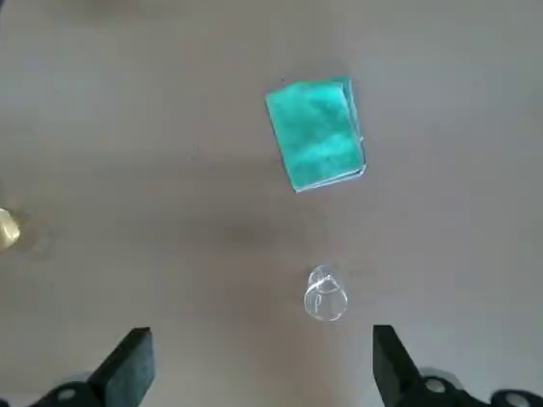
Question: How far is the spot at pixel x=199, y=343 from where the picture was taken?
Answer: 64.0 cm

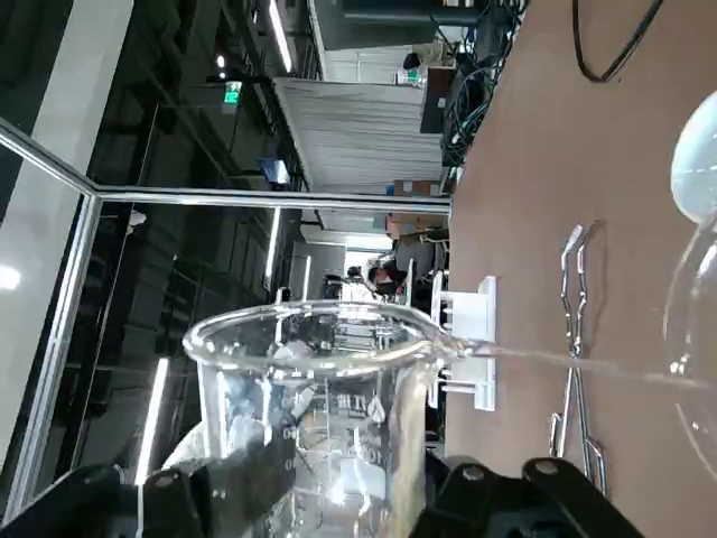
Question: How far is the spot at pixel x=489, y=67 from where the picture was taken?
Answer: 83.9 cm

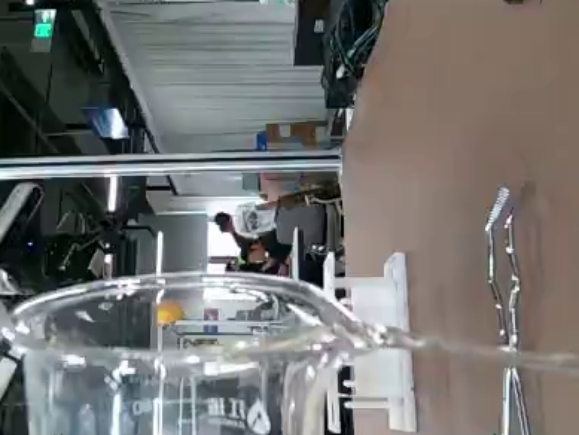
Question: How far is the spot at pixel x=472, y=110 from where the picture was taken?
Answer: 50.5 cm

